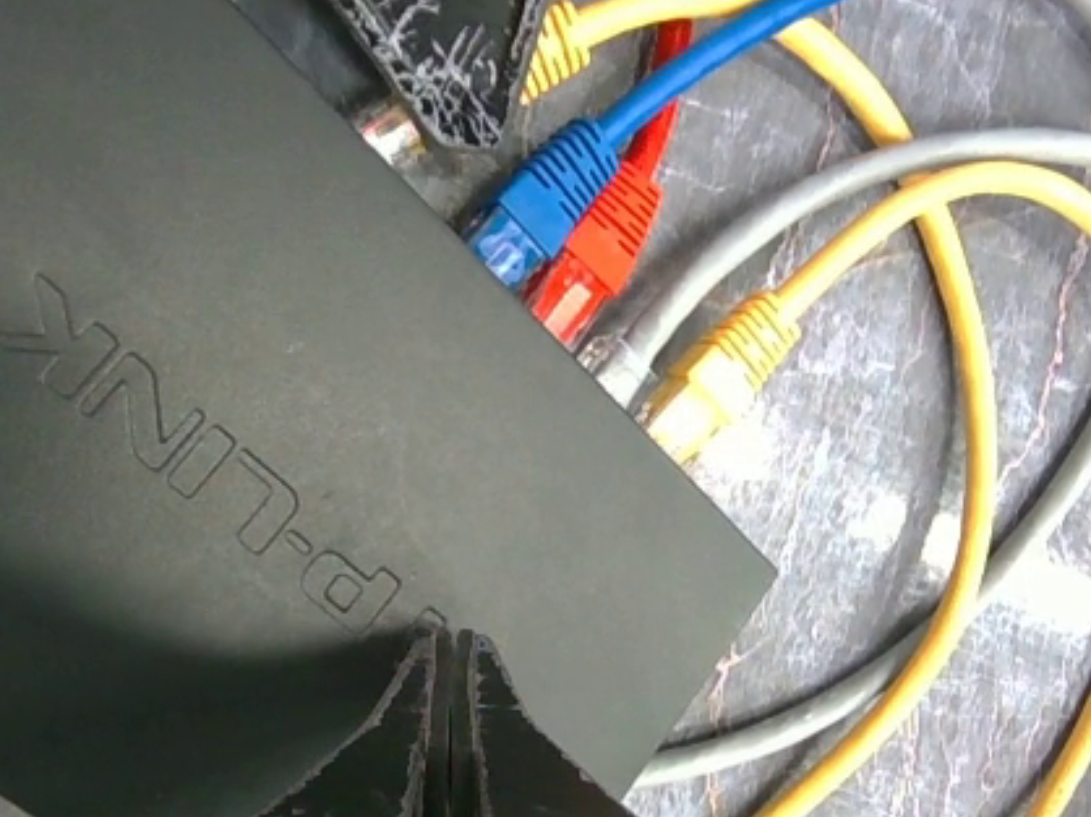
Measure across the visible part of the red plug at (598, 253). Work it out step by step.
Physical span ≈ 1.3 cm
Edge pixels: (573, 234), (631, 278)
Span in pixels = sqrt((631 - 573)^2 + (278 - 234)^2) = 73 px
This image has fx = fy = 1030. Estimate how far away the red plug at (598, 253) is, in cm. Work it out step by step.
Depth = focal length * physical span / span in pixels = 1030 * 1.3 / 73 = 18.3 cm
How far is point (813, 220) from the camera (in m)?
0.198
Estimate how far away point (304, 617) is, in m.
0.143
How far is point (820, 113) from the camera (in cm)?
19.5
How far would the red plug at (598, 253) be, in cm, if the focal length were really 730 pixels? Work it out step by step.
Depth = focal length * physical span / span in pixels = 730 * 1.3 / 73 = 13.0 cm
